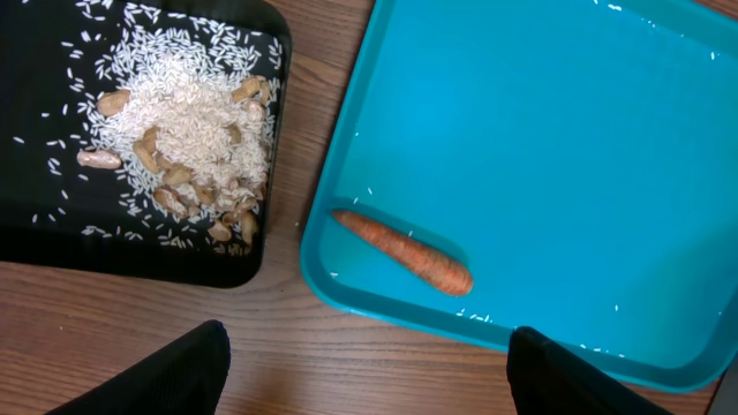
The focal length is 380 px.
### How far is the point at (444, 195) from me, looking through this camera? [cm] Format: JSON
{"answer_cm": 29.7}

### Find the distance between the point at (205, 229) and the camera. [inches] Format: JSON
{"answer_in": 11.1}

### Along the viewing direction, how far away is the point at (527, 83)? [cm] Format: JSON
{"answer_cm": 28.5}

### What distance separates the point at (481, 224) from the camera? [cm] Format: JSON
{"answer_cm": 30.6}

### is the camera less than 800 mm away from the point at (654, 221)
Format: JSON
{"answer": true}

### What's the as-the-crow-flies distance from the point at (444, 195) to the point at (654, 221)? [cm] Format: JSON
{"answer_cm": 19.2}

